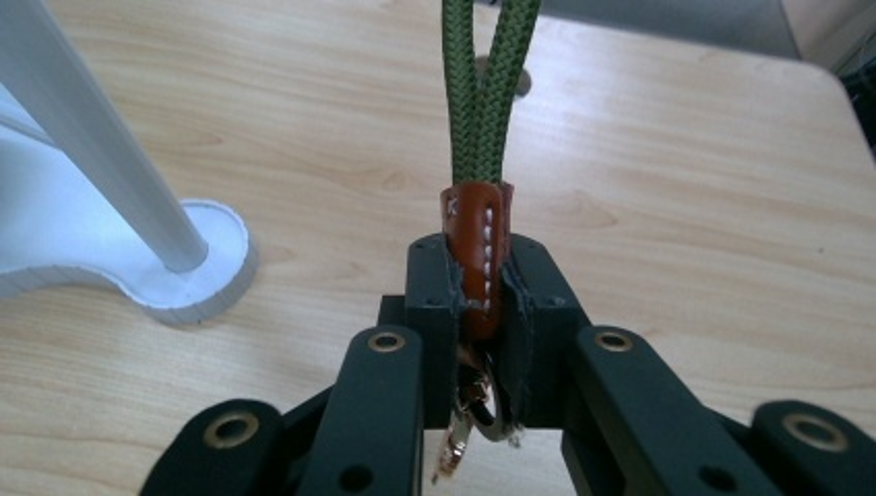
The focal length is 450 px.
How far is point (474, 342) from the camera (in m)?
0.091
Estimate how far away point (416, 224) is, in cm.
23.8
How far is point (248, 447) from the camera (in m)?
0.053
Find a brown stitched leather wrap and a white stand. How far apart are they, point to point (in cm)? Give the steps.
Brown stitched leather wrap: pixel (476, 201), depth ~ 9.0 cm
White stand: pixel (98, 228), depth ~ 21.0 cm
Gap across the image ~ 16.8 cm
Depth gap = 21.0 - 9.0 = 12.0 cm
Distance = sqrt(gap across the image**2 + depth gap**2) = sqrt(16.8**2 + 12.0**2) = 20.6 cm
